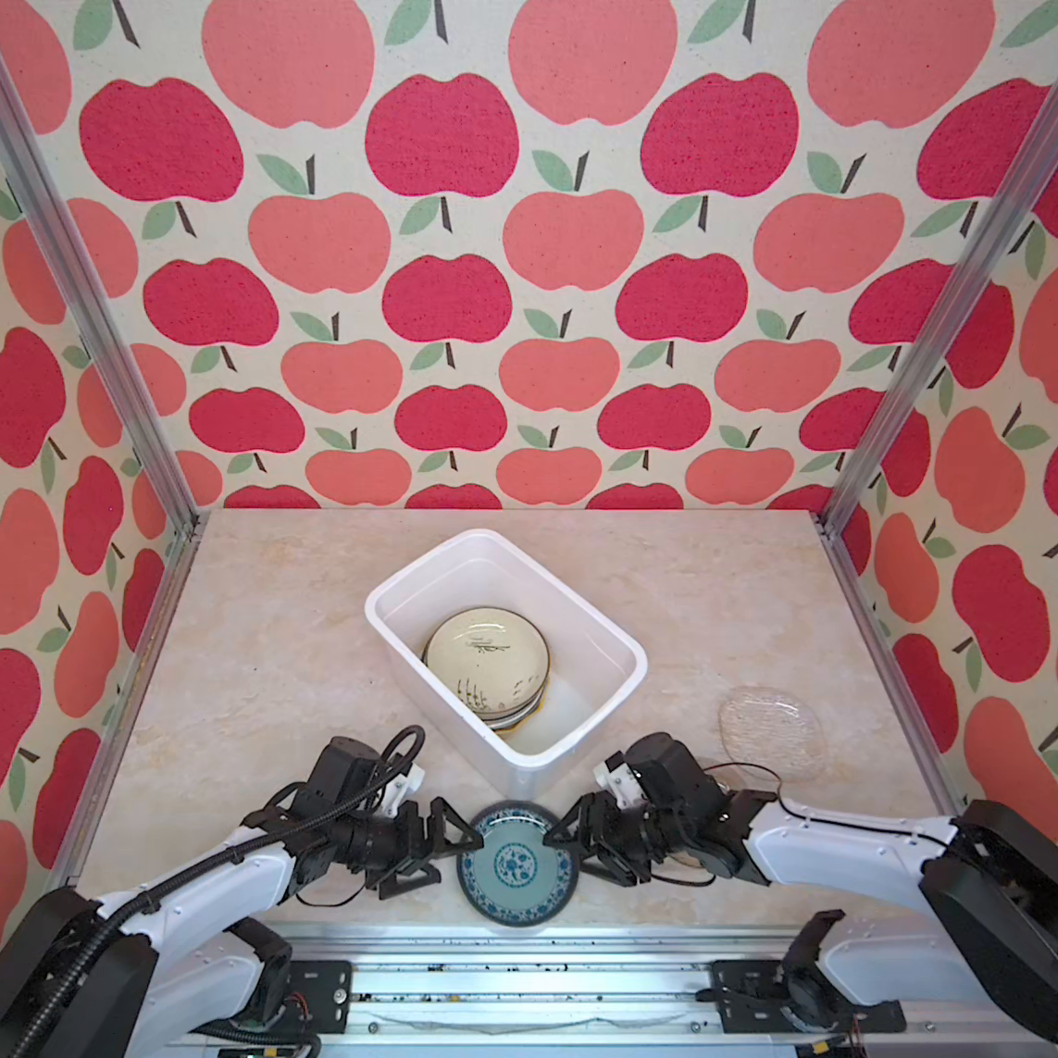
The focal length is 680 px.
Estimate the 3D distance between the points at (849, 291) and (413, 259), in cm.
61.4
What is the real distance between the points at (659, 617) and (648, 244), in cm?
55.0
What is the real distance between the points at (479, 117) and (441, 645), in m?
0.68
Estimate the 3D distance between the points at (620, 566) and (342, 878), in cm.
65.5
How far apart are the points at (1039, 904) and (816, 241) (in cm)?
81.1
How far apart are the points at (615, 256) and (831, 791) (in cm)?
78.5
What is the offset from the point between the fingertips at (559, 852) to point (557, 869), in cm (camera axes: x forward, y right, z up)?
0.3, -0.2, -2.3
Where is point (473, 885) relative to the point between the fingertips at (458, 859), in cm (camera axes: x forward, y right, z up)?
1.3, 1.8, -3.7
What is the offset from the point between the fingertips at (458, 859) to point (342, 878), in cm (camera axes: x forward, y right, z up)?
2.6, -14.4, -3.5
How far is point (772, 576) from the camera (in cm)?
115.4
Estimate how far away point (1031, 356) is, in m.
0.85
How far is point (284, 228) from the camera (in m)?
0.89
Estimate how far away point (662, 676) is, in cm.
102.4
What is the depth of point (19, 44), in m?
0.74
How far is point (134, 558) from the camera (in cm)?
111.0
